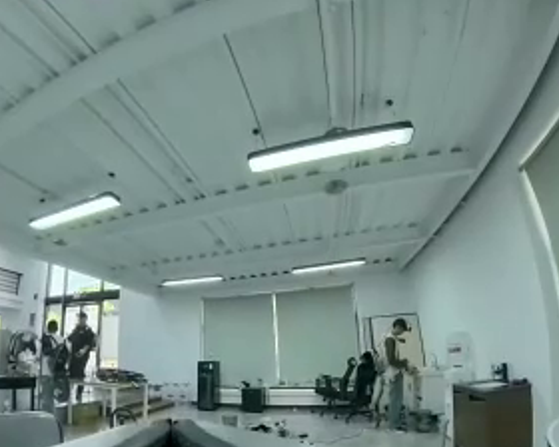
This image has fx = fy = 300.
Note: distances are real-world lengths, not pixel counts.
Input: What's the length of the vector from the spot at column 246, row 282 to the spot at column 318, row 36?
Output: About 455 cm.
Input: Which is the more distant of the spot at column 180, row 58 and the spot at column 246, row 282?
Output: The spot at column 246, row 282.
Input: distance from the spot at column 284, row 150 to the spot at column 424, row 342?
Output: About 439 cm.
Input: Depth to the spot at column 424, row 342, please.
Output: About 496 cm.
